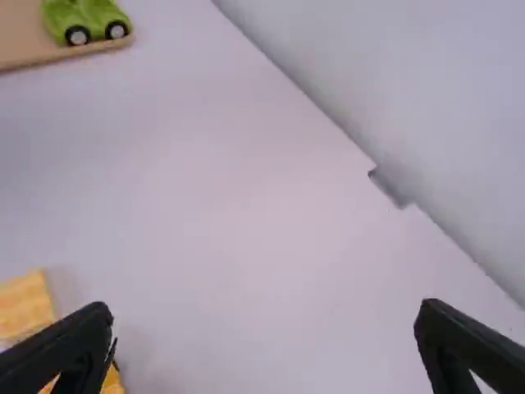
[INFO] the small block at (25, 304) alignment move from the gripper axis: 17 centimeters to the left, 9 centimeters down
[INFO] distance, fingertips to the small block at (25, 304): 22 centimeters
